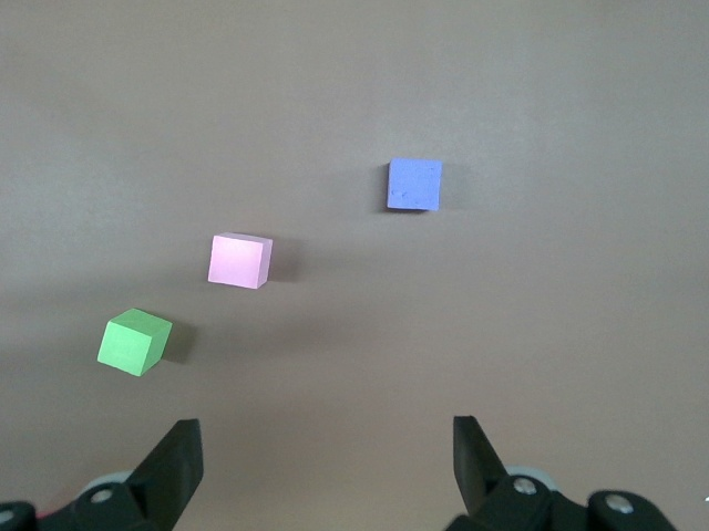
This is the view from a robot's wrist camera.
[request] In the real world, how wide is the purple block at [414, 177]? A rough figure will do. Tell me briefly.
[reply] To fit around the purple block at [414, 177], the fingers should spread 0.06 meters.
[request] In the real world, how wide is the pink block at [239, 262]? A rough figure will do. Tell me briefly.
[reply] To fit around the pink block at [239, 262], the fingers should spread 0.07 meters.
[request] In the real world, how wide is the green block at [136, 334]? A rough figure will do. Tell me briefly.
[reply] To fit around the green block at [136, 334], the fingers should spread 0.08 meters.
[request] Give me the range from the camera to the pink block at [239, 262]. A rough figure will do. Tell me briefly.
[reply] The pink block at [239, 262] has a depth from the camera of 0.52 meters.
